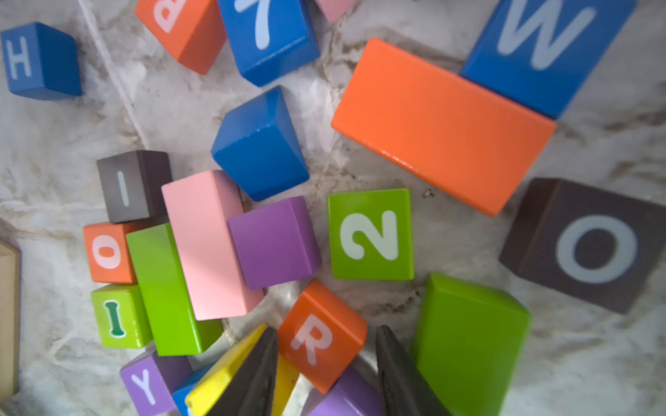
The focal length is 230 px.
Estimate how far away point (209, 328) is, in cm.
11.5
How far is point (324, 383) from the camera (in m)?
0.09
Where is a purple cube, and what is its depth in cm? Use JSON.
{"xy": [274, 241], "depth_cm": 9.2}
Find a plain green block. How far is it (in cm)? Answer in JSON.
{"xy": [468, 346], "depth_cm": 7.7}
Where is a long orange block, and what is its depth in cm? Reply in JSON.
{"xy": [443, 126], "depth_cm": 7.2}
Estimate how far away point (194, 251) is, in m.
0.10
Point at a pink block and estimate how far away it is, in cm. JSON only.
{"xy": [208, 245], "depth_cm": 10.1}
